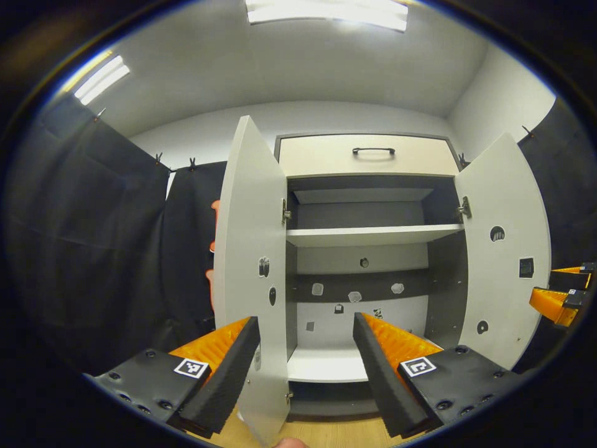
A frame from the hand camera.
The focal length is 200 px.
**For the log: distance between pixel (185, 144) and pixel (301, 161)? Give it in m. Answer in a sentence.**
The straight-line distance between pixel (185, 144) and pixel (301, 161) is 1.082 metres.

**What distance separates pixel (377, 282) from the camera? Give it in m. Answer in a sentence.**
Along the camera's viewing axis, pixel (377, 282) is 0.482 metres out.

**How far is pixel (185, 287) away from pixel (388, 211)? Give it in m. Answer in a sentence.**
The vector from pixel (185, 287) to pixel (388, 211) has a length of 0.794 metres.

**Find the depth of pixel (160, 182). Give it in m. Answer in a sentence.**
From where the picture was taken, pixel (160, 182) is about 0.821 metres away.

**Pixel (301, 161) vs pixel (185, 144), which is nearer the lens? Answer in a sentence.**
Looking at pixel (301, 161) and pixel (185, 144), the camera sits closer to pixel (301, 161).

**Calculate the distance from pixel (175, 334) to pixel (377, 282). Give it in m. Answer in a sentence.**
As the crow flies, pixel (175, 334) to pixel (377, 282) is 0.860 metres.

